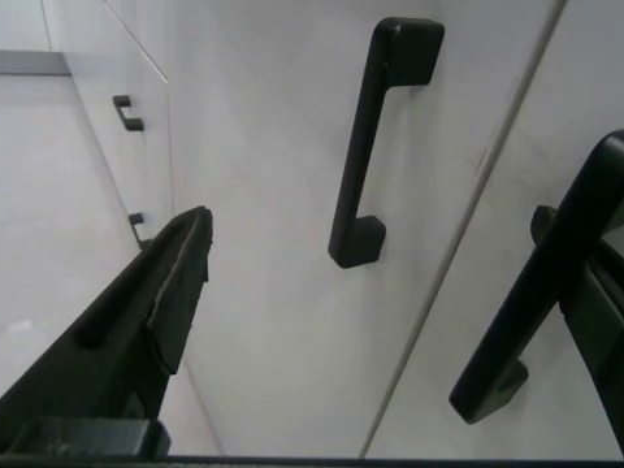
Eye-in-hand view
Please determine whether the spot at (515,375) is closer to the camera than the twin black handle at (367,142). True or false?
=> True.
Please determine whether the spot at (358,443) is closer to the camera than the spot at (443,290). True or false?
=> False.
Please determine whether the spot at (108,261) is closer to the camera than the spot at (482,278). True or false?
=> False.
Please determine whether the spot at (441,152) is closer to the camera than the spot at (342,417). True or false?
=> True.
